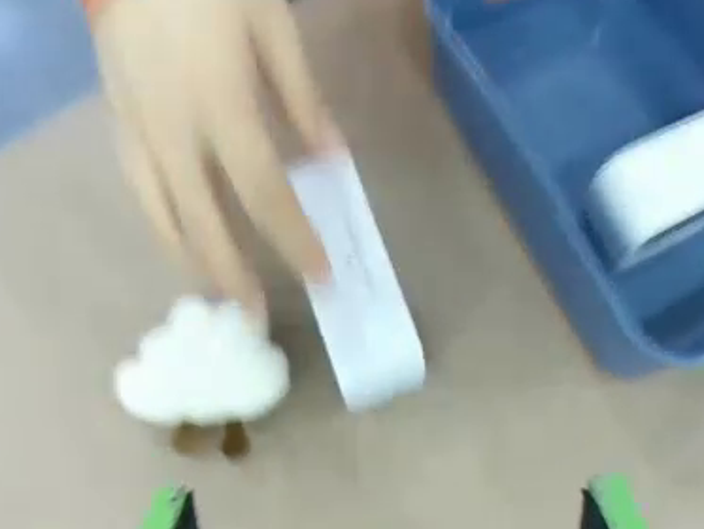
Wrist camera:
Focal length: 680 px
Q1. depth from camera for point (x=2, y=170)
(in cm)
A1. around 49 centimetres

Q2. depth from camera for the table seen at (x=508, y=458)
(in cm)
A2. around 40 centimetres

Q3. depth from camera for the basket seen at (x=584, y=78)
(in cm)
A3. around 46 centimetres

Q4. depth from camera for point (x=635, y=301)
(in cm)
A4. around 41 centimetres

